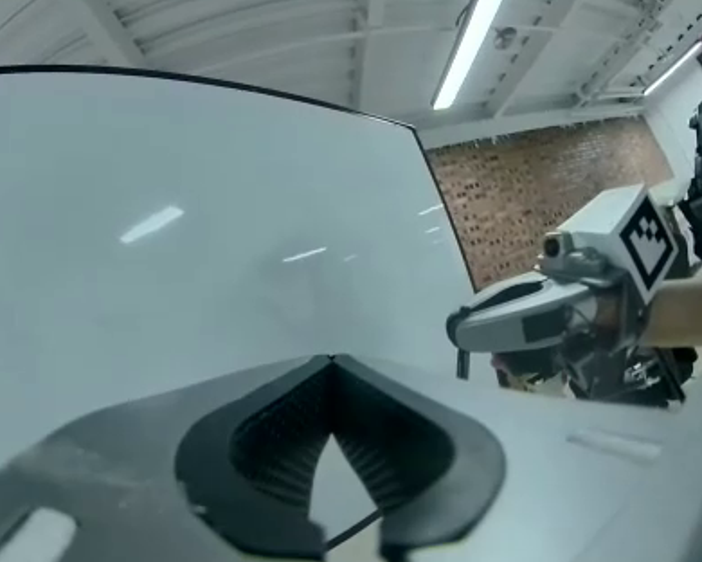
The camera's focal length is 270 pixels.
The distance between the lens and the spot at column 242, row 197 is 41.9 cm.
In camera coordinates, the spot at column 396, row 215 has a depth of 64.6 cm.
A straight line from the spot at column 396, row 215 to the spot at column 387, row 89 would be 193.7 cm long.
